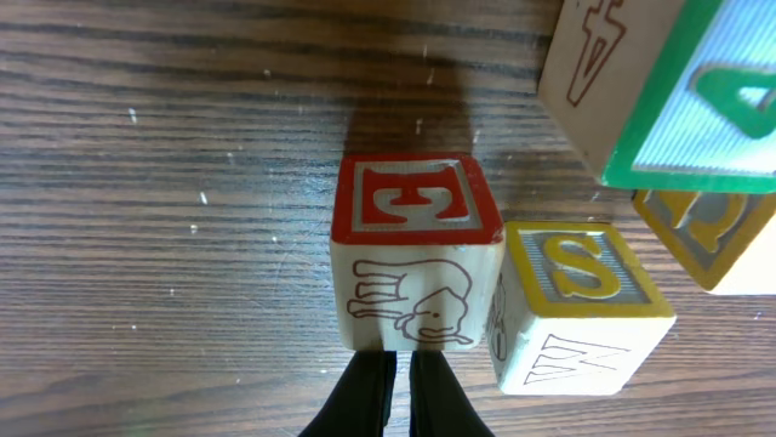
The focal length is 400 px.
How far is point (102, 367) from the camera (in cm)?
13.8
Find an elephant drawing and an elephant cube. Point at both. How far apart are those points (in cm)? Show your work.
Elephant drawing: at (414, 293), depth: about 7.1 cm
Elephant cube: at (418, 243), depth: about 6.4 cm
Offset in the image plane: about 0.9 cm
Depth offset = 7.1 - 6.4 = 0.7 cm
Distance = sqrt(offset in the image plane^2 + depth offset^2) = sqrt(0.9^2 + 0.7^2) = 1.1 cm
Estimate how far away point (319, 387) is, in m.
0.15
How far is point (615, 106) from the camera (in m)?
0.05
